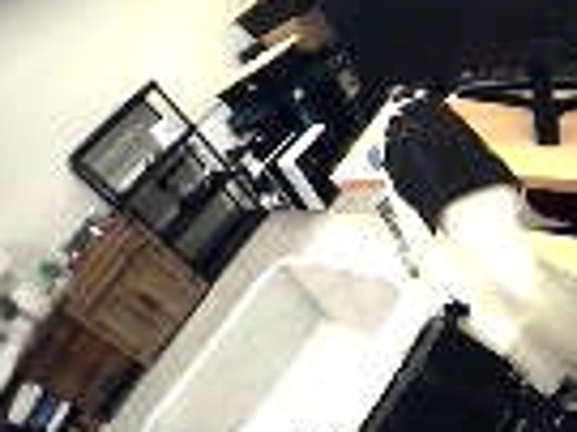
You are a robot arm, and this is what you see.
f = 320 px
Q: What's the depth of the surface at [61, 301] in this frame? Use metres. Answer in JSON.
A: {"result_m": 1.82}
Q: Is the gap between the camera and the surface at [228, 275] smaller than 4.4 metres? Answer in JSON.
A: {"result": true}
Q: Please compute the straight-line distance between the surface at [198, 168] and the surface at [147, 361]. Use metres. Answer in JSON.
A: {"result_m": 1.69}
